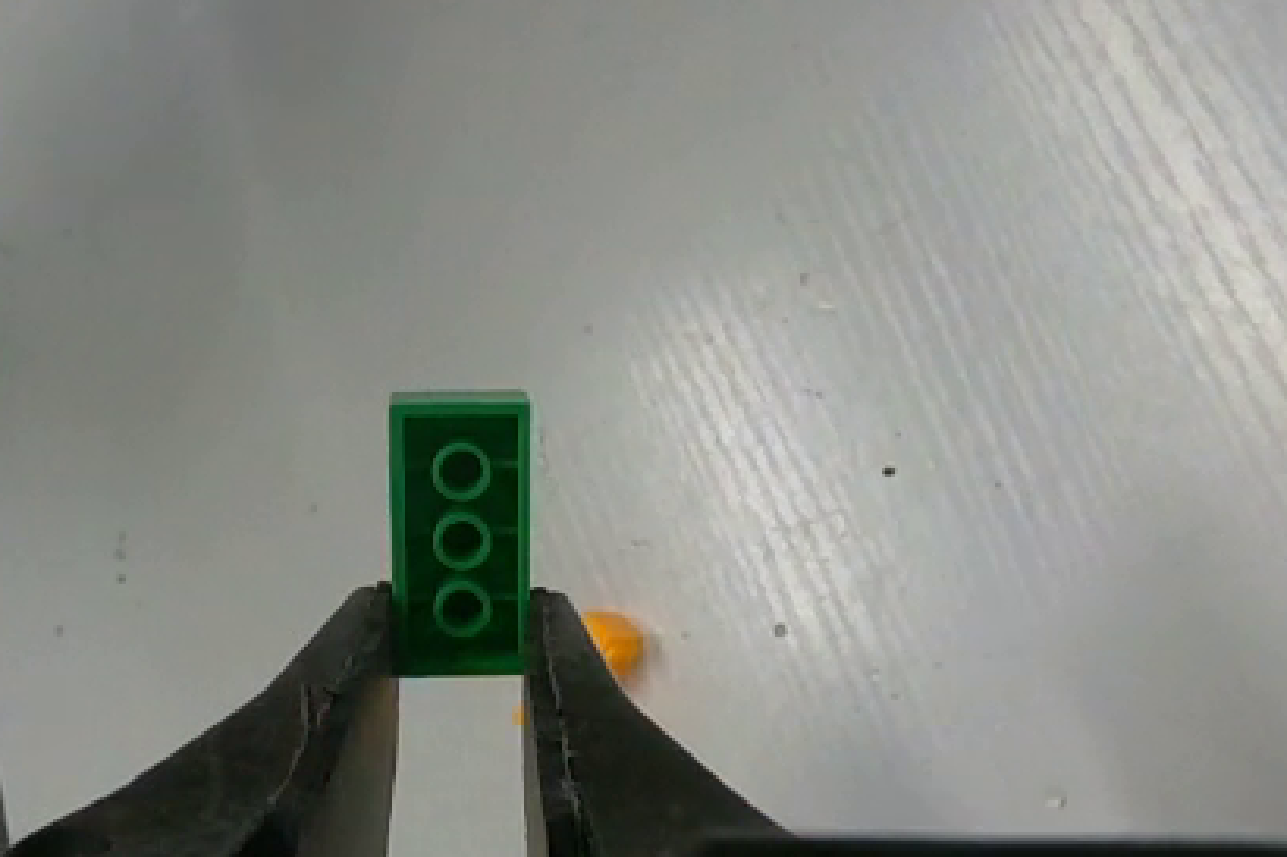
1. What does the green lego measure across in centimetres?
around 1.6 centimeters
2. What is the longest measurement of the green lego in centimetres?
around 3.1 centimeters
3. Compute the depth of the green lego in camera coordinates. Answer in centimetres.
around 13.9 centimeters
